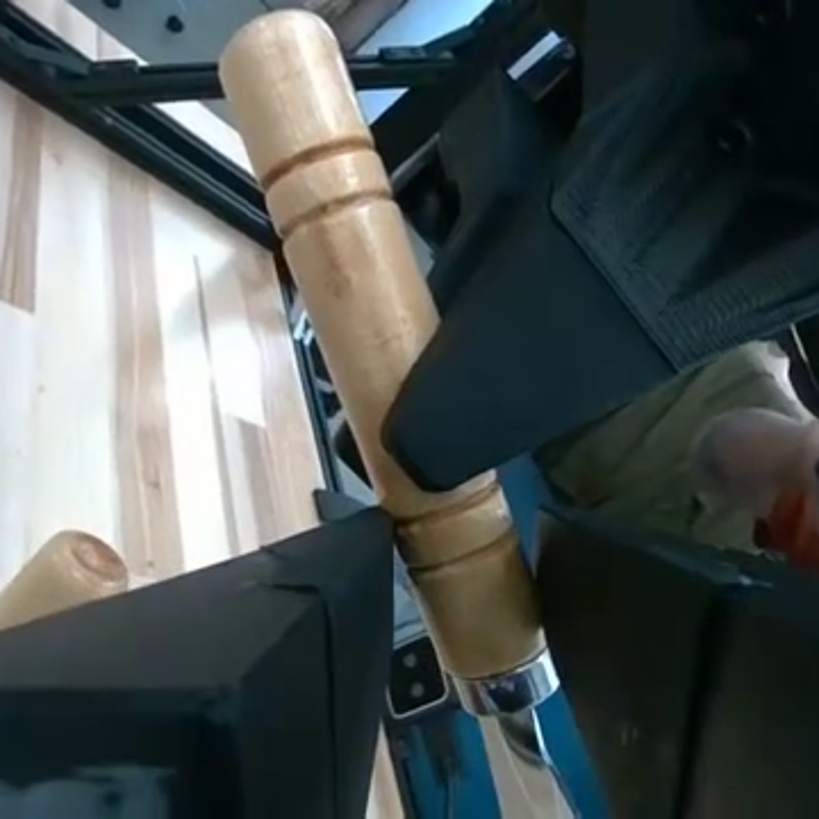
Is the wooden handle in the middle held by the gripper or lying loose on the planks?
It appears to be held between the black gripper fingers.

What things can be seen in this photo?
I can see a wooden handle with a metal collar, part of another light wooden piece, black gripper fingers, and a pale wood-plank surface.

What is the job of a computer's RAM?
RAM temporarily holds the data and programs that the computer is using at the moment.

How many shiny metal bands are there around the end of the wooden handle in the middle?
There is one shiny metal band around the end of the handle.

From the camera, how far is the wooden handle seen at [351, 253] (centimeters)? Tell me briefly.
It's roughly 9.8 cm from the lens.

